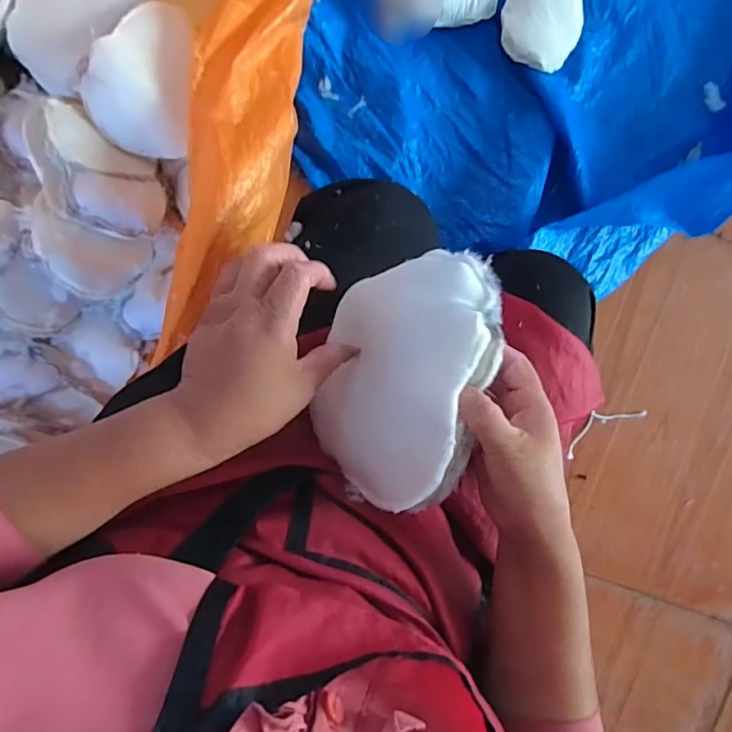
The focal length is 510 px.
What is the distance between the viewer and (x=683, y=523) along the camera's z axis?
2.626ft

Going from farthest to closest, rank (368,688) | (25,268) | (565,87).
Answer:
(565,87) > (25,268) > (368,688)

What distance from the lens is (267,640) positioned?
0.230m

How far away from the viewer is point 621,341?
79.2cm

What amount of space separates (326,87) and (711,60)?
23.56 inches

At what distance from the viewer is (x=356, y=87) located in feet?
2.560

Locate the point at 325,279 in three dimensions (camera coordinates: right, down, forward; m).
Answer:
(-0.027, -0.059, 0.358)

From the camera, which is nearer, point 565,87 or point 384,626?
point 384,626

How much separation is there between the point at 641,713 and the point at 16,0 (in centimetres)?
131.8

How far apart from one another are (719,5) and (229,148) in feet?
2.583

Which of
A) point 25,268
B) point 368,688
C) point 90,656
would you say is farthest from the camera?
point 25,268

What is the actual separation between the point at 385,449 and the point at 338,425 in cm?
5.2

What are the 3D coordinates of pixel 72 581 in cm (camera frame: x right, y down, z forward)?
(-13.9, 10.3, 25.5)

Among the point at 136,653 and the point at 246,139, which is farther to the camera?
the point at 246,139

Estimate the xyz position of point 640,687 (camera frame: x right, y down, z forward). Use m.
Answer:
(0.454, 0.531, 0.796)

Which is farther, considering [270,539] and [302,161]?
[302,161]

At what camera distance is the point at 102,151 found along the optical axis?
0.677 m

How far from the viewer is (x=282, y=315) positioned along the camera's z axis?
327 mm

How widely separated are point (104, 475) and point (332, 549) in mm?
148

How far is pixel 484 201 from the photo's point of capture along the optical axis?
2.511 feet

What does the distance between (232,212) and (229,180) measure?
34mm

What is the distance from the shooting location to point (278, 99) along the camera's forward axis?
0.648 m

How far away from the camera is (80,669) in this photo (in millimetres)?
206
